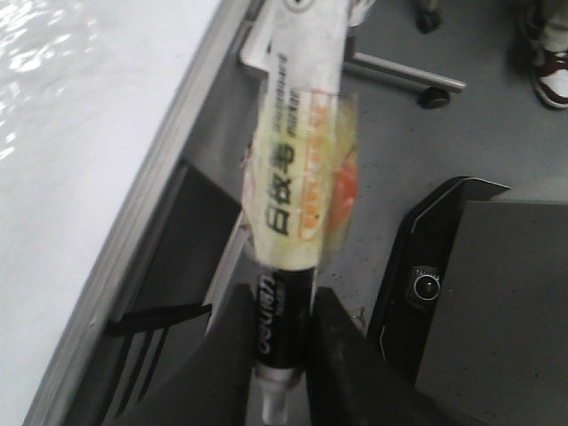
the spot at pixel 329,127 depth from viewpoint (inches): 3.6
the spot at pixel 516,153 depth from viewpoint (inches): 41.9
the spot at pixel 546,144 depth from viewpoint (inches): 41.8
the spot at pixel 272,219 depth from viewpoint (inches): 3.8
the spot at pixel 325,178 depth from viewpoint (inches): 3.7
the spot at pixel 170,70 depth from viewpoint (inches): 10.2
